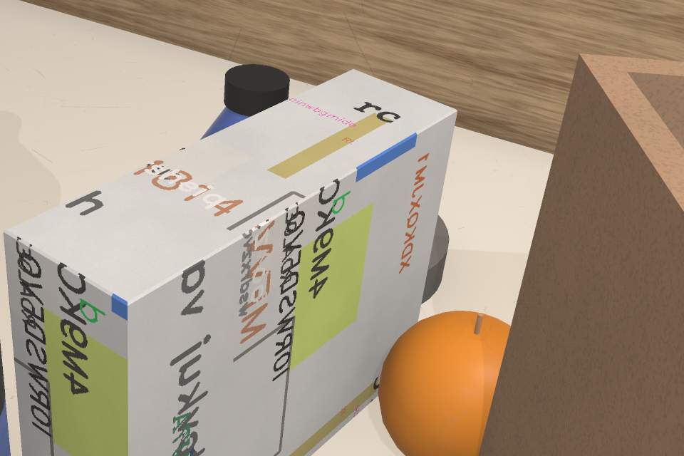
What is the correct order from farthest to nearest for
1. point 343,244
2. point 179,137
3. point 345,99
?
point 179,137, point 345,99, point 343,244

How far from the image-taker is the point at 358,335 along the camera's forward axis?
0.454 m

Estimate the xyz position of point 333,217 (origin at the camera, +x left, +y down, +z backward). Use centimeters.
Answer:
(0.3, -0.4, -38.9)

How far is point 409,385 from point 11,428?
0.601ft

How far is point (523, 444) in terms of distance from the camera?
1.184 feet

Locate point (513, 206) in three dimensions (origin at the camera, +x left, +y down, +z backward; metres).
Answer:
(-0.116, -0.014, -0.680)

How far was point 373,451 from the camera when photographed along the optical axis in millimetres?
472

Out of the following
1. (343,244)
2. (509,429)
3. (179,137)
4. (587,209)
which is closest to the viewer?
(587,209)

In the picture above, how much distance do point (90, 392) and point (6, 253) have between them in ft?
0.177

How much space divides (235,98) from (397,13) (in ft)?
1.058

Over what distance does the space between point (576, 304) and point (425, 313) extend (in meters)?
0.255

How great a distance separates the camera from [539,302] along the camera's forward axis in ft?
1.153

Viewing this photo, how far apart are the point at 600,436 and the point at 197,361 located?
0.139 meters

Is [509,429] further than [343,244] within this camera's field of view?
No

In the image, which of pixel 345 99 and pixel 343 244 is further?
pixel 345 99

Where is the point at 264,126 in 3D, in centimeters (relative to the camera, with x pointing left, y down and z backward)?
(3.2, -4.1, -41.1)

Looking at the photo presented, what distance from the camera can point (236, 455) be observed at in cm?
40.2

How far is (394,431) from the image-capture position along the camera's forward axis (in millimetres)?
444

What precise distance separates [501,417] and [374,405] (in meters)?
0.119

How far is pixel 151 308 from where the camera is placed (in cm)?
31.4

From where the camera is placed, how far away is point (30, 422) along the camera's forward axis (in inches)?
14.53

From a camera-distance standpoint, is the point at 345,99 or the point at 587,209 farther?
the point at 345,99

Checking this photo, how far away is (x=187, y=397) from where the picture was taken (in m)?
0.353
